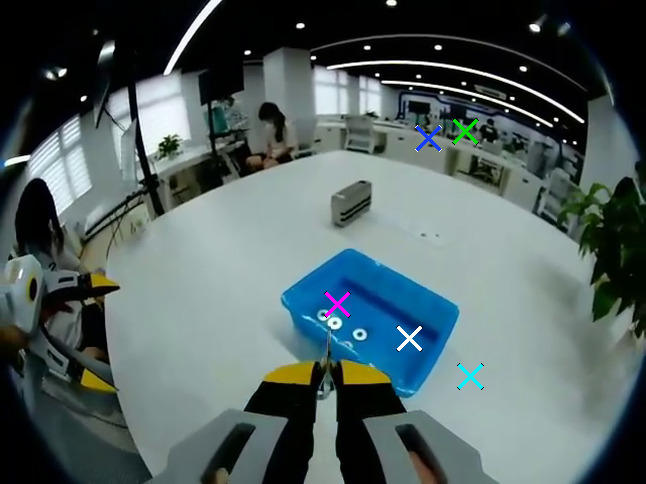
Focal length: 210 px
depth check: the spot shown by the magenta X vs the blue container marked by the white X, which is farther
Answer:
The spot shown by the magenta X.
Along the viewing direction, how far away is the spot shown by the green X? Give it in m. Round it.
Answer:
Approx. 3.5 m.
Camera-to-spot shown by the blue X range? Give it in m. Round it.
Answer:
Approx. 1.9 m.
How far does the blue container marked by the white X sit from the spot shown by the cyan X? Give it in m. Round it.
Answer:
Approx. 0.1 m.
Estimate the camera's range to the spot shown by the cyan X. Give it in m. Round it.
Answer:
Approx. 0.2 m.
